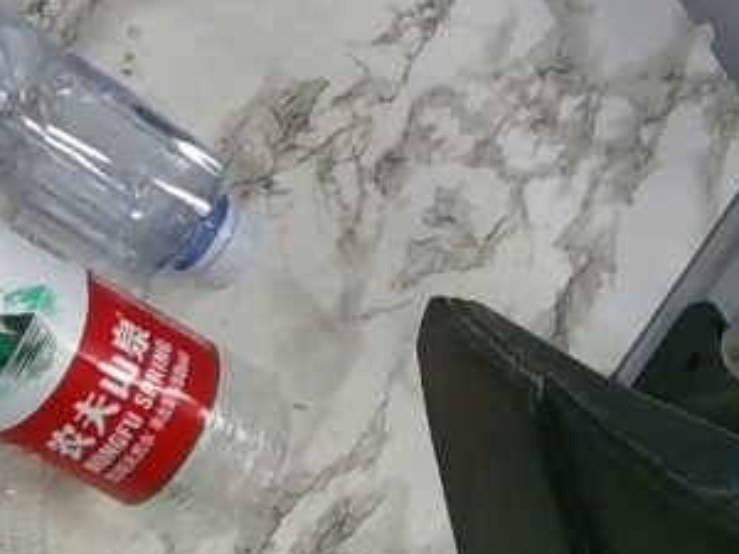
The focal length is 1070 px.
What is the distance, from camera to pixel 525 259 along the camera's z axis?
0.56m

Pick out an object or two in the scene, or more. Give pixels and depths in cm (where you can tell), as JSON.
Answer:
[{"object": "red-labelled bottle", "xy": [62, 368], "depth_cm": 31.6}, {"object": "clear blue-capped bottle", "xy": [11, 97]}]

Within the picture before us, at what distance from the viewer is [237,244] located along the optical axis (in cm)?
39.2

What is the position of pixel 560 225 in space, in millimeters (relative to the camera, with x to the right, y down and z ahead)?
(96, -28, 583)

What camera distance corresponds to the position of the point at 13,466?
0.31 metres

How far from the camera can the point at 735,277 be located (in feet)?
2.20

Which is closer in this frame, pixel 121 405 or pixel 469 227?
pixel 121 405

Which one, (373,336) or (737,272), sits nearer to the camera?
(373,336)

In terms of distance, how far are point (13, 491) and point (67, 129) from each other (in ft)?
0.49

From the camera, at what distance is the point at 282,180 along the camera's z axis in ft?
1.53

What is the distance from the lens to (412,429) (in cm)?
48.5

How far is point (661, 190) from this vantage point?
0.65 meters

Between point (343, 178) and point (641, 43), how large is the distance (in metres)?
0.27

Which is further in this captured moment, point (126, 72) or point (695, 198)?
point (695, 198)

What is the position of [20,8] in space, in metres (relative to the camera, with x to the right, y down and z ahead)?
(-0.138, -0.106, 0.401)

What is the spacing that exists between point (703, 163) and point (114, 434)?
0.46 metres

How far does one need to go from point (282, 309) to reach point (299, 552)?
97mm

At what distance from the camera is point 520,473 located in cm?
11.9
